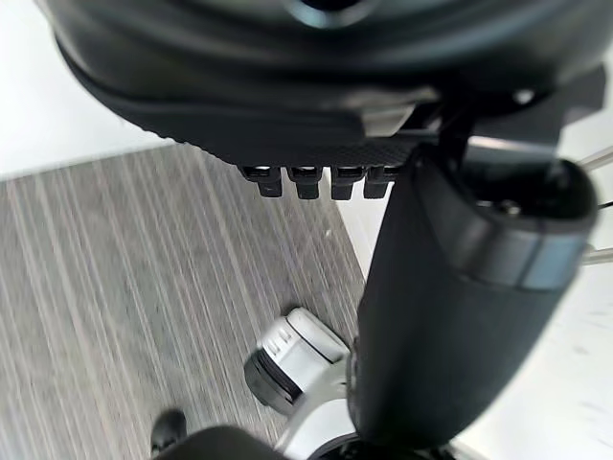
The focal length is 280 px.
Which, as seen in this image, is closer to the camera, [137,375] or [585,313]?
[585,313]

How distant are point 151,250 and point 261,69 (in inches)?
26.13

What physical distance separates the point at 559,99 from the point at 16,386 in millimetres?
823

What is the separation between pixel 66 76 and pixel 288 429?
1.802 ft

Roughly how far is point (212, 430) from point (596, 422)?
0.34 meters

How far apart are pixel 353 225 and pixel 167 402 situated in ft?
1.73

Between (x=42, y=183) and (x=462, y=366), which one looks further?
(x=42, y=183)

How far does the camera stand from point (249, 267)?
64.1 centimetres

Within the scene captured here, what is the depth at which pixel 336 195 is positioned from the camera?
0.16m

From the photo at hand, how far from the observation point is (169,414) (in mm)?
561

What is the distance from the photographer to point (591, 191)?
0.04 m

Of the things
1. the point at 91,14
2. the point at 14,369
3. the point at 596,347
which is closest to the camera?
the point at 91,14

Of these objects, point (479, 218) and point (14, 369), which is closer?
point (479, 218)

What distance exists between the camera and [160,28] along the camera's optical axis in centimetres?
3.7

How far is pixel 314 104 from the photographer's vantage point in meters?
0.04

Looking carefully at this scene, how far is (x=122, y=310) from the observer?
0.57m

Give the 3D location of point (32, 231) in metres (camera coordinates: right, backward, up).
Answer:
(-0.577, -0.568, 0.025)

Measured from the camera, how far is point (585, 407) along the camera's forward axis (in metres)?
0.26

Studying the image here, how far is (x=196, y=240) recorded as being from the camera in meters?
0.63

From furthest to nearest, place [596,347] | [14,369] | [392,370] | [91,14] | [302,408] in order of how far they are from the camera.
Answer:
[14,369]
[596,347]
[302,408]
[392,370]
[91,14]

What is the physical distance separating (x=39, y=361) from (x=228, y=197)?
47.9cm

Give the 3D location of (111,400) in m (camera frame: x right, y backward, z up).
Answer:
(-0.399, -0.546, -0.300)

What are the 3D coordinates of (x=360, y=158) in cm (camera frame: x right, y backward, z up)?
(0.9, -6.3, 1.9)
